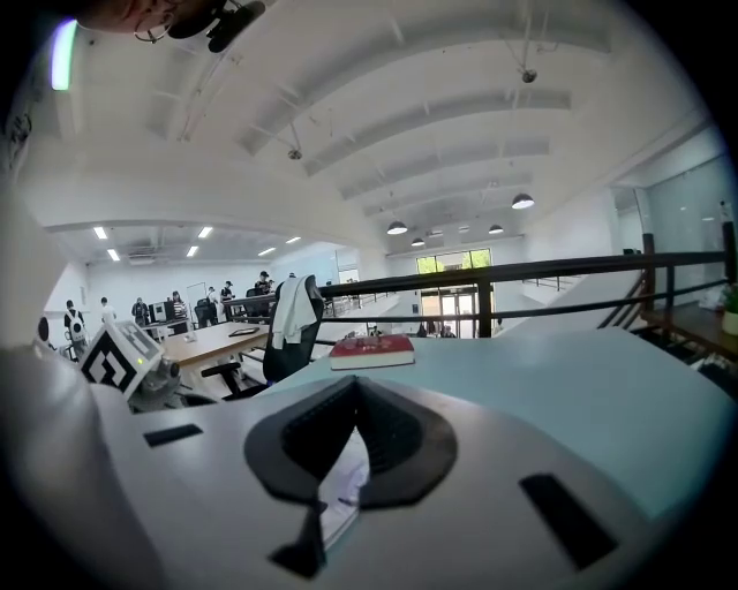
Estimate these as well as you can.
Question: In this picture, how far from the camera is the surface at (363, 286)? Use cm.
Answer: 99.5 cm

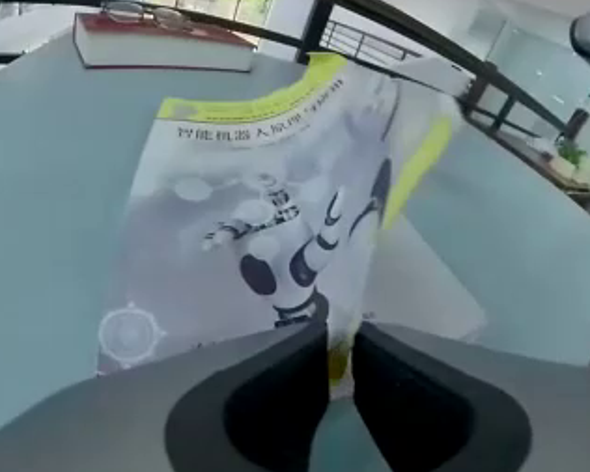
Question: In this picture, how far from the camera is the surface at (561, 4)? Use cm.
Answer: 160.6 cm

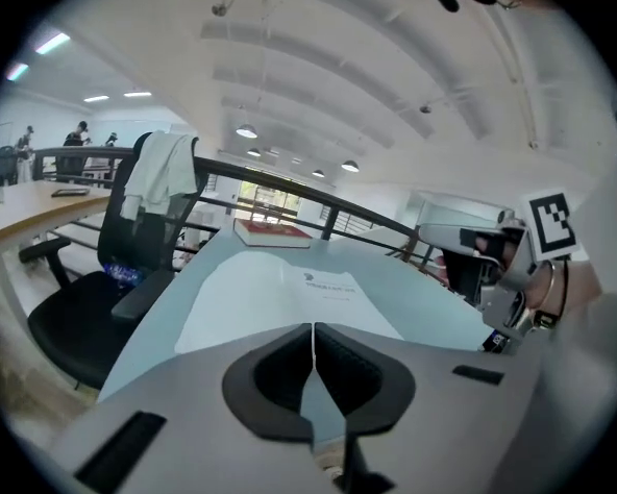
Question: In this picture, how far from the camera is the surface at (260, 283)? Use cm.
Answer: 28.4 cm

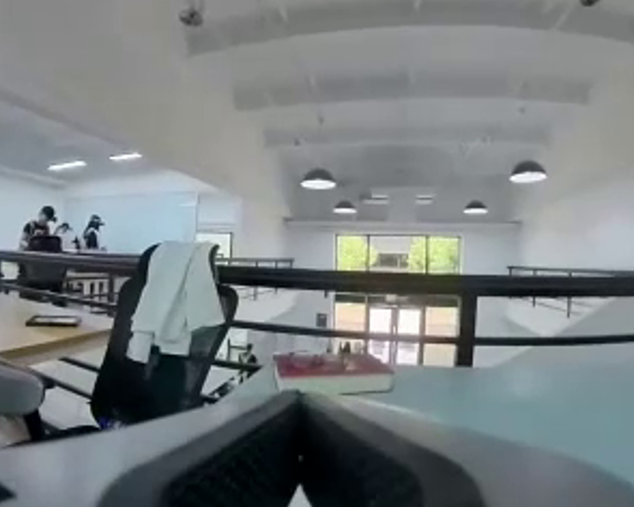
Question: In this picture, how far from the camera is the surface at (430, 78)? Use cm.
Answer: 409.3 cm

